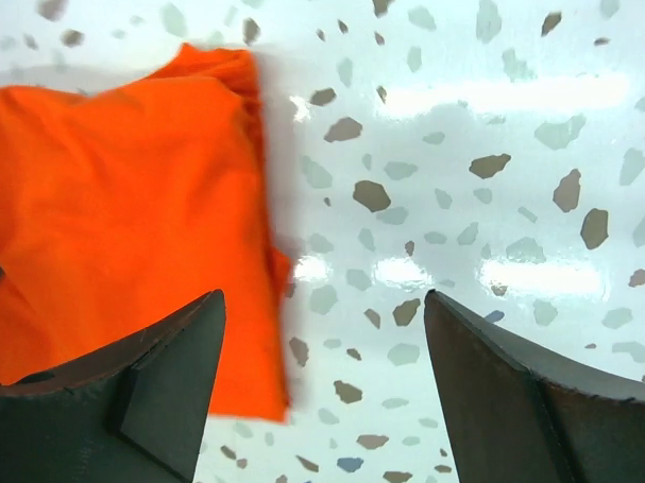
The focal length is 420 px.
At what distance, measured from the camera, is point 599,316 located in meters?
0.214

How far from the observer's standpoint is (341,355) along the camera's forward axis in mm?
260

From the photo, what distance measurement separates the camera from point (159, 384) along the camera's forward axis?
92mm

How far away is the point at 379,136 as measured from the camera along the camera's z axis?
0.721 ft

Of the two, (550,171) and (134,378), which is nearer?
(134,378)

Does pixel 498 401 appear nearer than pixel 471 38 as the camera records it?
Yes

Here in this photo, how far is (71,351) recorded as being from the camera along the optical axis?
0.279m

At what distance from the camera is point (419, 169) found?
0.718ft

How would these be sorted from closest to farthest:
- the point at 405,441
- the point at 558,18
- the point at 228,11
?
the point at 558,18
the point at 228,11
the point at 405,441

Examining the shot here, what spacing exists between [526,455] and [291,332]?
20.1 centimetres

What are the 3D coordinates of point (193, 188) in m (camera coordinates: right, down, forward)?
(-0.069, -0.028, 0.225)

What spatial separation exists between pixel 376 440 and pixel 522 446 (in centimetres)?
21.6

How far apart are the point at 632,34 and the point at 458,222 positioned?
110 mm

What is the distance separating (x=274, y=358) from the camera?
255mm

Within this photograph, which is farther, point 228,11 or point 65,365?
point 228,11

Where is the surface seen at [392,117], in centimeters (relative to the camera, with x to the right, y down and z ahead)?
(3.6, -6.4, 21.6)

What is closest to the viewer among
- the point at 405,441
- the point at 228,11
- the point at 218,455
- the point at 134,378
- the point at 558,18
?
the point at 134,378

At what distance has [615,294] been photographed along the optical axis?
0.209 m

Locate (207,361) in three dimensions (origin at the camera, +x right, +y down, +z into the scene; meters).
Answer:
(-0.035, 0.037, 0.127)

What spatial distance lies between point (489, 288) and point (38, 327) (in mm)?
287

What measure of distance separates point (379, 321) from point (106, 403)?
0.628 feet

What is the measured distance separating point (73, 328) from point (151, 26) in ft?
0.636

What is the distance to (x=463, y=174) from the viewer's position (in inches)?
8.42
